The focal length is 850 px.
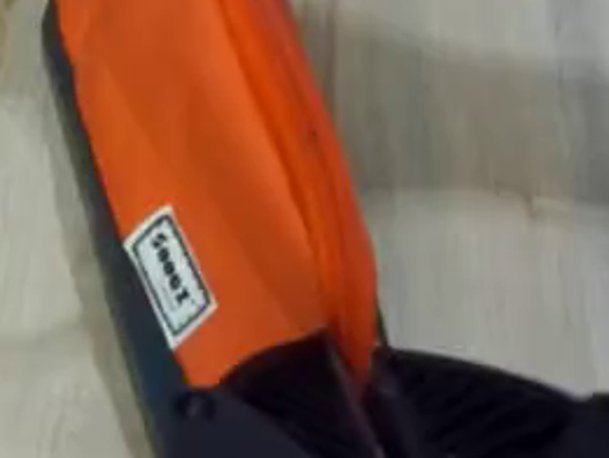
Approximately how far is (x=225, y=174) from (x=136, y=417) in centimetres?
10.1

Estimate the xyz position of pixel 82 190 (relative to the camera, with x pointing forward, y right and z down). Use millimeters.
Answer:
(307, -82, -15)

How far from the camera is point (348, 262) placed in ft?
0.639

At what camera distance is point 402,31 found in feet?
1.248

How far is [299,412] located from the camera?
0.534 feet

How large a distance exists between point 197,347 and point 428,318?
0.121 m

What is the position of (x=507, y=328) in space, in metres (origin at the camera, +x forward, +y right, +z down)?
(0.313, 0.070, 0.035)

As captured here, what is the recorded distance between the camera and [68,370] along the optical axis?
0.888 ft

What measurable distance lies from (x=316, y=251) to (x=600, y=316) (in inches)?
6.57

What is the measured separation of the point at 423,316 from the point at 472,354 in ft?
0.067

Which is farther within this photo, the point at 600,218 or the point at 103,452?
the point at 600,218

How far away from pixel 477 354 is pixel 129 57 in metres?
0.159

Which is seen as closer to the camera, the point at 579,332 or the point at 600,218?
the point at 579,332

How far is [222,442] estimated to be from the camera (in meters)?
0.145

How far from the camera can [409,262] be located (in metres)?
0.320

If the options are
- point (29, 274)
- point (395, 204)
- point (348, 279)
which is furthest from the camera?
point (395, 204)

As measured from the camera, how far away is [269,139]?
0.202 meters

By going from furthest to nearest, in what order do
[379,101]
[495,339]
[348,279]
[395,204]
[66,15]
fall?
[379,101], [395,204], [495,339], [66,15], [348,279]

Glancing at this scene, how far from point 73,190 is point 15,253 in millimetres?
33

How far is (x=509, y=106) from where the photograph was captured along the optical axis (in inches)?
14.54

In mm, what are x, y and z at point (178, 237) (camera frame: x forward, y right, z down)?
(213, -32, 2)

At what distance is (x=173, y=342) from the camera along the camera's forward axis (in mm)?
213

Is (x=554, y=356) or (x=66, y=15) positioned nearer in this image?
(x=66, y=15)
